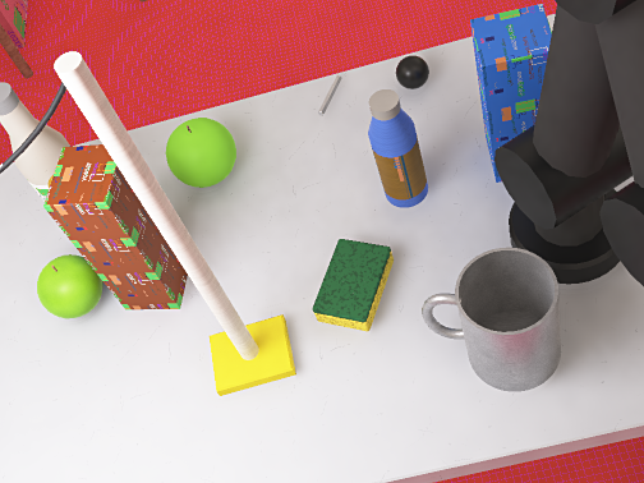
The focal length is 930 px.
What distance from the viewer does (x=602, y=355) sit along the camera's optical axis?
88.5cm

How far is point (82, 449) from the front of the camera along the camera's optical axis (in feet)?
3.136

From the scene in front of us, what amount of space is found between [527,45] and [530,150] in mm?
116

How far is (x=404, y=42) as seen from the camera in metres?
2.249

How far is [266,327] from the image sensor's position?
0.969 metres

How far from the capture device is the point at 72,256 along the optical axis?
1.027 metres

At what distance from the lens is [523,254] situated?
838 millimetres

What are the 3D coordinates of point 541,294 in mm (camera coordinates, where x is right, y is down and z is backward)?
(204, 49, -875)

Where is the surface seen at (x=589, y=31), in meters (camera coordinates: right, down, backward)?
(0.181, -0.142, -0.634)

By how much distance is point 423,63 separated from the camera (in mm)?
1101

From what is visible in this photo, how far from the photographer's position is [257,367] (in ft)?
3.101

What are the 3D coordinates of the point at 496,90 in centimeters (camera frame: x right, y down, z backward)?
(16.8, -14.6, -90.3)

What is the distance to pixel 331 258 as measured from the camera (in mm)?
986
